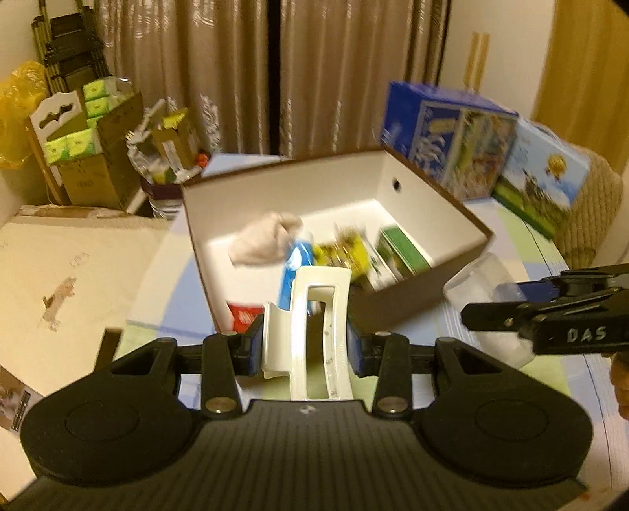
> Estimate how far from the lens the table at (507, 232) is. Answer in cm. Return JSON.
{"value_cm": 51.2}
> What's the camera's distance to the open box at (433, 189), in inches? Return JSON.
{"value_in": 15.8}
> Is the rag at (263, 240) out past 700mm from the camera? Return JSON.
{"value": false}
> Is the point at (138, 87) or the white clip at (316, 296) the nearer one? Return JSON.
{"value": "white clip at (316, 296)"}
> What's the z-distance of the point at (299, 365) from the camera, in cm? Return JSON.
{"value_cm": 12.9}
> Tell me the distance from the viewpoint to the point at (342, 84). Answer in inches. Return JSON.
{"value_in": 49.7}
